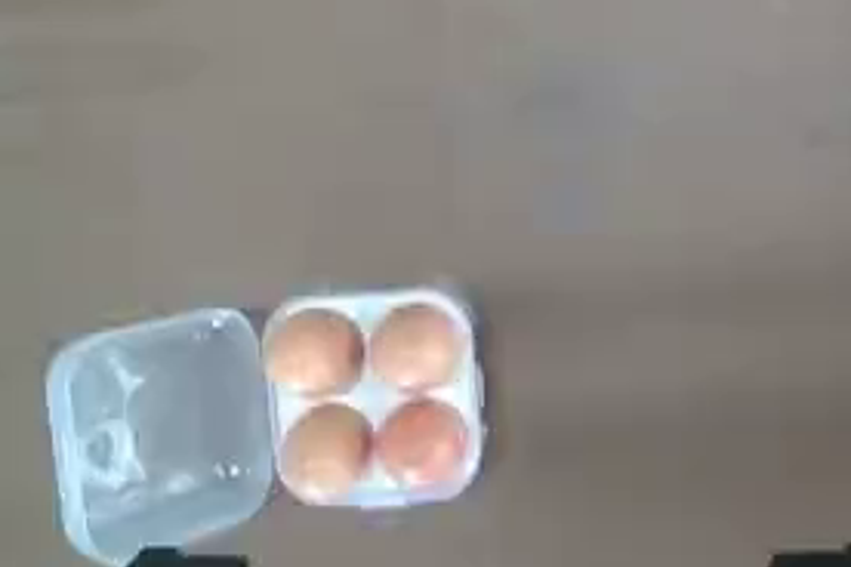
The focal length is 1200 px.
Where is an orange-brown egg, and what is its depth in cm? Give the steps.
Pixel: (325, 448)
Edge pixels: (291, 488), (363, 416)
Size in the image = sqrt((363 - 291)**2 + (488 - 416)**2) = 102 px
Real size ~ 4.6 cm
Distance = focal length * real size / size in the image = 1200 * 4.6 / 102 = 54.1 cm
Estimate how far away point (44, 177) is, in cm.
61.2
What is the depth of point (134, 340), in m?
0.534
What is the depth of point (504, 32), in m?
0.591
